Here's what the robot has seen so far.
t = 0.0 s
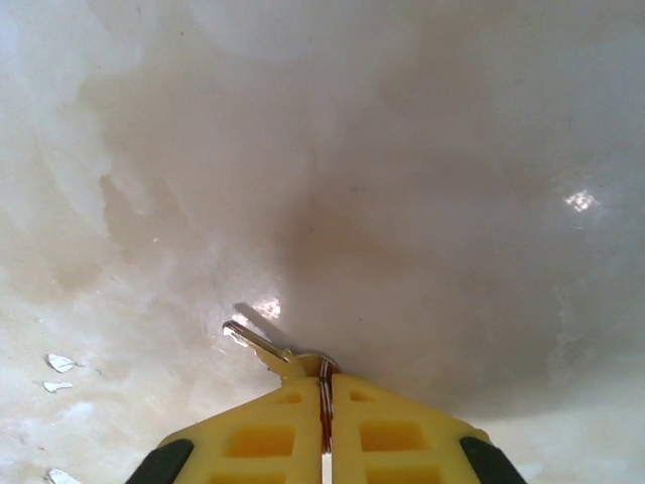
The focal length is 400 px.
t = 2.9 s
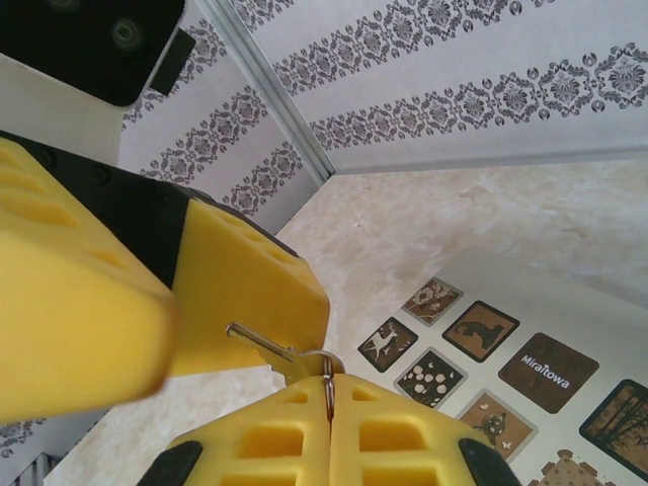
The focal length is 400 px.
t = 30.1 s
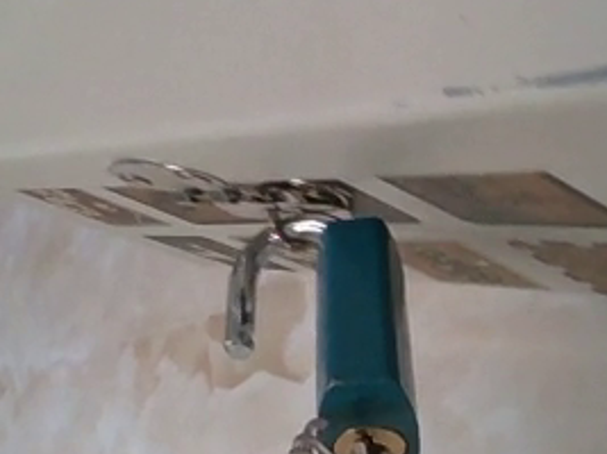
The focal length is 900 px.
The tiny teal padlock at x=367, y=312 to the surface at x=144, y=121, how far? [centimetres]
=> 3.9
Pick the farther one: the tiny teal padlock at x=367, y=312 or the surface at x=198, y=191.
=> surface at x=198, y=191
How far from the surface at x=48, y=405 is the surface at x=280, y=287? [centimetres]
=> 11.6
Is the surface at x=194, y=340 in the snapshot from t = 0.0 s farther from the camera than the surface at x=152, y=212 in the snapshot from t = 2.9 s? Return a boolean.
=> False
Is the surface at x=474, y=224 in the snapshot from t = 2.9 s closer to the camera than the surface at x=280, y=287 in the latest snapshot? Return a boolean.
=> False
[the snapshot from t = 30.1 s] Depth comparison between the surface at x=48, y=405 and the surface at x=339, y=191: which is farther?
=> surface at x=48, y=405
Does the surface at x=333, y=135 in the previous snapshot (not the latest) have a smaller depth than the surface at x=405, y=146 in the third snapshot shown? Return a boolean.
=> False
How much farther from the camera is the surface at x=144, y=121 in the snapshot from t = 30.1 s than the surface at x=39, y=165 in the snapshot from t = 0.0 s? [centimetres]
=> 3.3
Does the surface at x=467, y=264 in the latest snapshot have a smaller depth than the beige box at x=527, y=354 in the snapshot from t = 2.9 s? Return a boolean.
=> True
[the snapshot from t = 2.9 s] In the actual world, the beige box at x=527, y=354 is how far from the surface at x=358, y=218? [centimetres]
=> 42.8
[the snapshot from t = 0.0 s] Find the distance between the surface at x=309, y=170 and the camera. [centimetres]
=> 7.1
